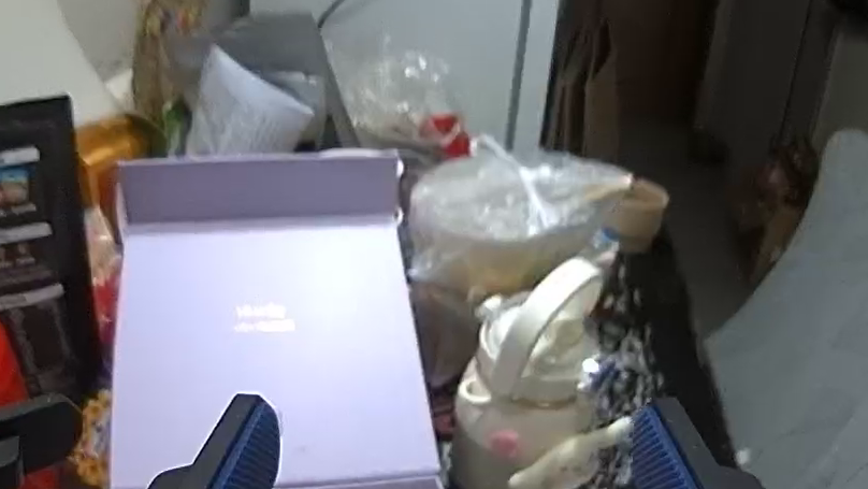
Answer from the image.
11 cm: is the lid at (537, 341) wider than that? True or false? False.
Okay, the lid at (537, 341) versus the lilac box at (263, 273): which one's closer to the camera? The lid, by the look of it.
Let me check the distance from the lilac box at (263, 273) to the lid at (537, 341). Around 22.3 cm.
